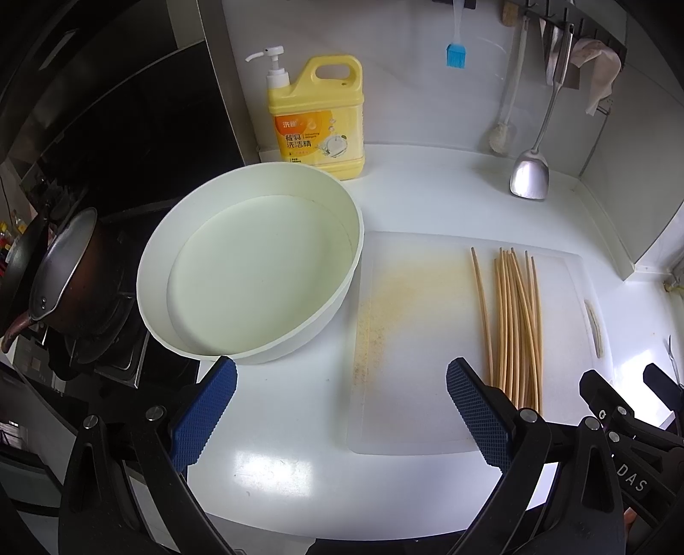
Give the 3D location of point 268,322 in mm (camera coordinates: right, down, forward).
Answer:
(-82, 40, 280)

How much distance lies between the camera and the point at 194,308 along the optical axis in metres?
0.294

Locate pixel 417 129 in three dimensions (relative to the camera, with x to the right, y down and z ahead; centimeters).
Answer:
(13.7, -28.6, 40.6)

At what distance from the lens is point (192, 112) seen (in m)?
0.295

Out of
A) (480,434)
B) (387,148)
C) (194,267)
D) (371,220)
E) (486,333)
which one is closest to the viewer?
(480,434)

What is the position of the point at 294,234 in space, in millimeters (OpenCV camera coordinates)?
(-65, -69, 343)

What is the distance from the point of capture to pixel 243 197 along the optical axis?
1.248 ft

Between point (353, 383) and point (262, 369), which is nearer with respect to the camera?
point (353, 383)

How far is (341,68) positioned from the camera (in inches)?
11.67

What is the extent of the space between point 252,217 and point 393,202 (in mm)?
221

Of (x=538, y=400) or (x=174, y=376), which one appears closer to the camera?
(x=538, y=400)

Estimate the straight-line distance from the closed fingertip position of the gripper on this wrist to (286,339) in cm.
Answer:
9.2

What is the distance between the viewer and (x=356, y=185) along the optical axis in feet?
1.407

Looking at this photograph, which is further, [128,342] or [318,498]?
[128,342]

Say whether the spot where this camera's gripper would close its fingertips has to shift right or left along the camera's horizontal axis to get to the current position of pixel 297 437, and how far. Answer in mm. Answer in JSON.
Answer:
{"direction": "left", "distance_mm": 46}

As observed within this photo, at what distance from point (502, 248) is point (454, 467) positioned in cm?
29.5

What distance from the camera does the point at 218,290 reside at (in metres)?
0.305

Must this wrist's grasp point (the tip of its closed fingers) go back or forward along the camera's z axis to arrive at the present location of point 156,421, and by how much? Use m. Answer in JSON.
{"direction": "back", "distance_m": 0.073}

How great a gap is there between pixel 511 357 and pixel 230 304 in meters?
0.332

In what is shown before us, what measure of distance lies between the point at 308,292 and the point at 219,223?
197 mm

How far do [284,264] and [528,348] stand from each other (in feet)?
1.029

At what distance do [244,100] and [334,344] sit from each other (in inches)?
17.02

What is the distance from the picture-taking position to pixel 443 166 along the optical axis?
0.451 metres

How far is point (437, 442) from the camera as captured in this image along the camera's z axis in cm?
21.4

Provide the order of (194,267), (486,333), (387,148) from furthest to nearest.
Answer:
1. (387,148)
2. (194,267)
3. (486,333)

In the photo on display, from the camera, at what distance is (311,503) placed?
19.5cm

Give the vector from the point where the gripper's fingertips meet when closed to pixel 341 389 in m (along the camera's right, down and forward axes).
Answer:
(-0.001, 0.074, 0.129)
